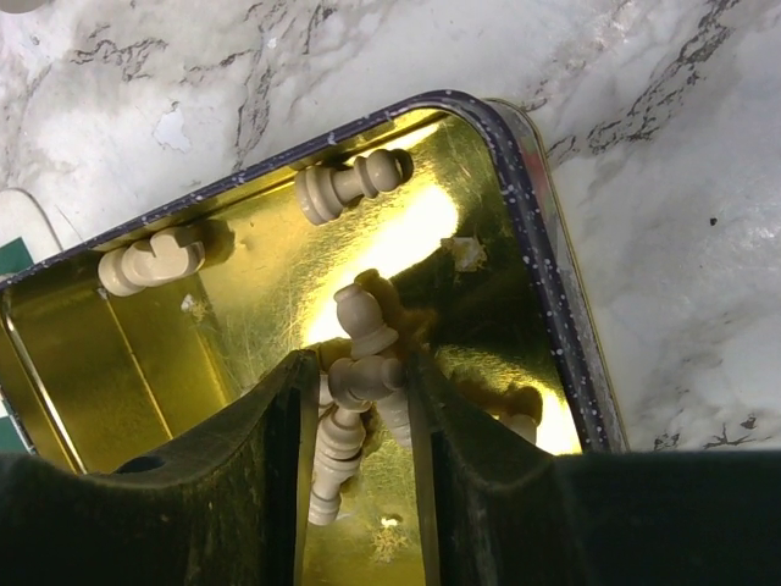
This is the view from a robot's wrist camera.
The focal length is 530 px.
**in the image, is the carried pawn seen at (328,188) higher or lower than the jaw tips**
Higher.

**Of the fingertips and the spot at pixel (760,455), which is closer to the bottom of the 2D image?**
The spot at pixel (760,455).

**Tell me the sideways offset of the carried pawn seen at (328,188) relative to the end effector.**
0.8 cm to the left.

